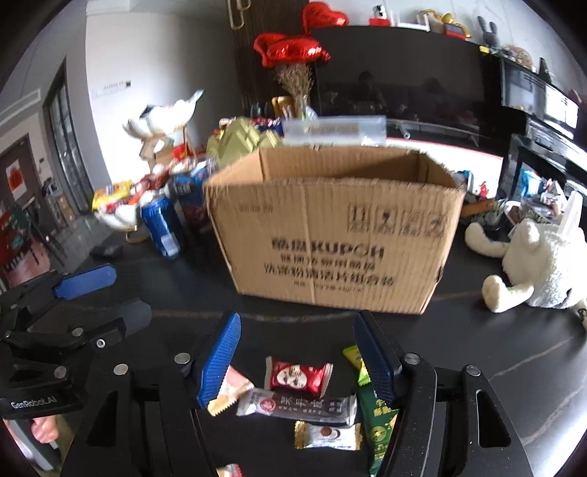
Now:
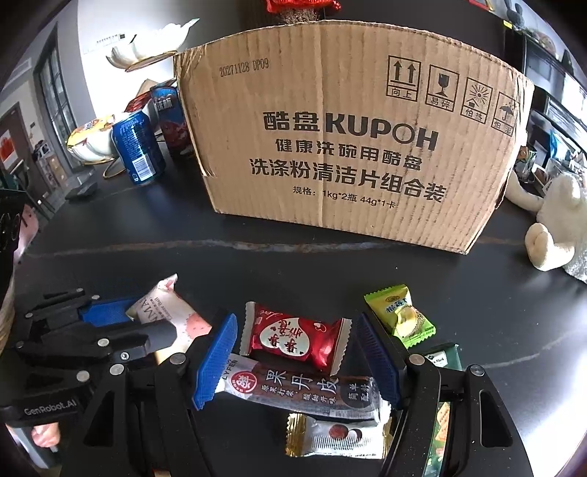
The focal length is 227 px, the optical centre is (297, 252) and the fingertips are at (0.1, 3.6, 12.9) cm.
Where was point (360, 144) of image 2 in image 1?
[334, 258]
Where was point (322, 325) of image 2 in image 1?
[314, 368]
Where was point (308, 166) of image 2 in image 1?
[302, 270]
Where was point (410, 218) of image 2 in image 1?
[373, 296]
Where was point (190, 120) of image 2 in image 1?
[218, 233]
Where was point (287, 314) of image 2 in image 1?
[292, 363]
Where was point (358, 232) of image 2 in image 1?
[339, 306]
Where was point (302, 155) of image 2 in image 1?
[298, 264]
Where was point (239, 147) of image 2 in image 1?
[255, 256]
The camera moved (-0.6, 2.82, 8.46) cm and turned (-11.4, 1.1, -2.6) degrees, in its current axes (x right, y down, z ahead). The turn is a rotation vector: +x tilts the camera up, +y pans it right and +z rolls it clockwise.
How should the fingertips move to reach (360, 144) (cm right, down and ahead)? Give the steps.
In image 1: (334, 258)
Lens distortion: too large to triangulate
Estimated depth ≈ 11.5 cm
Right of the camera ≈ 3.6 cm
Down from the camera ≈ -6.2 cm
Offset = (right, down, depth) − fingertips = (3.6, -6.2, 11.5) − (0.1, 3.6, 12.9) = (3.5, -9.8, -1.4) cm
If I closed now, would that point be between the fingertips? no
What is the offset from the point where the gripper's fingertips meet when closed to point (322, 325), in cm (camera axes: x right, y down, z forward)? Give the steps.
In image 1: (314, 368)
Lens distortion: small
Corrected for the turn = (314, 368) rotated by (11.4, -1.1, 2.6) degrees = (305, 316)
Parallax in x = 305 − 322 = -17 px
Pixels from centre = 305 − 297 = 8 px
Depth = (focal length × move right − pixels from centre × move ahead) / parallax = (227 × (-0.6) − 8 × 8.46) / (-17) = (-136.2 − 67.68) / (-17) = -203.88 / (-17) = 12.0 cm
Right of the camera ≈ 1.4 cm
Down from the camera ≈ 4.0 cm
Offset = (right, down, depth) − fingertips = (1.4, 4.0, 12.0) − (0.1, 3.6, 12.9) = (1.3, 0.4, -0.9) cm
If I closed now, would that point be between the fingertips? yes
